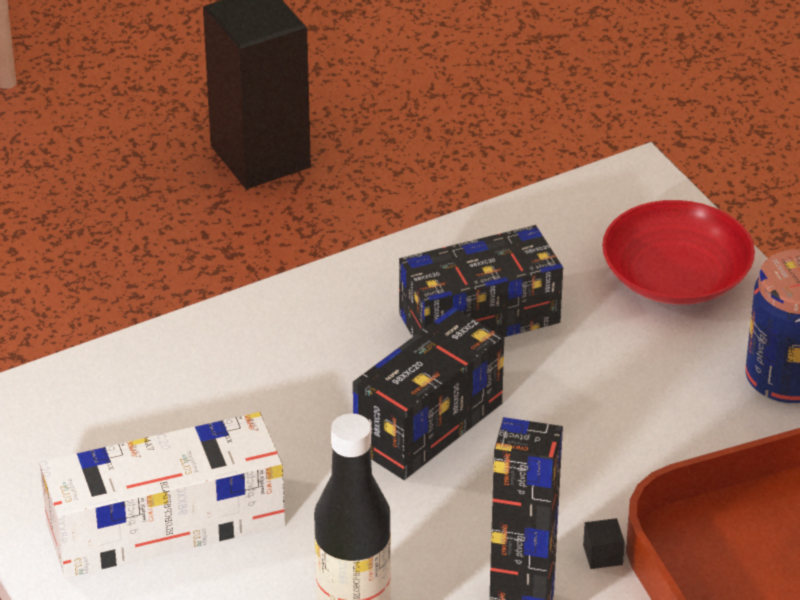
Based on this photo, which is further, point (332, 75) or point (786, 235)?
point (332, 75)

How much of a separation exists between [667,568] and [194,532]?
396 mm

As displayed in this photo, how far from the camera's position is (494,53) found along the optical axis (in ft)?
13.998

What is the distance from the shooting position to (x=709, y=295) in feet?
8.409

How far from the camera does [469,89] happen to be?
4.199 metres

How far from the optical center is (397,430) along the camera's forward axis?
2.398m

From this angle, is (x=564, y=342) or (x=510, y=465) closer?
(x=510, y=465)

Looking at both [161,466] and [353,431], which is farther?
[161,466]

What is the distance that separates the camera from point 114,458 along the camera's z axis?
2345 millimetres

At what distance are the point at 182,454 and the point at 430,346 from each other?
243 millimetres

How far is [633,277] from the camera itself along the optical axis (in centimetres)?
262.4

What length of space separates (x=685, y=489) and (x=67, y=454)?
53.6 cm

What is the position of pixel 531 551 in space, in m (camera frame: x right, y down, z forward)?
(0.105, 0.201, 2.250)

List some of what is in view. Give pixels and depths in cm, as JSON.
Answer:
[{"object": "bottle", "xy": [352, 521], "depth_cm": 218.2}]

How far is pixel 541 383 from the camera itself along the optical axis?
252.4 centimetres

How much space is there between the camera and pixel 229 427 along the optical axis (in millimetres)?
2373

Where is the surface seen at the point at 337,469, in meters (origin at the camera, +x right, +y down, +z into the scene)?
(-0.048, 0.130, 2.164)

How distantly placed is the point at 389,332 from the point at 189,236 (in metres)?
1.403
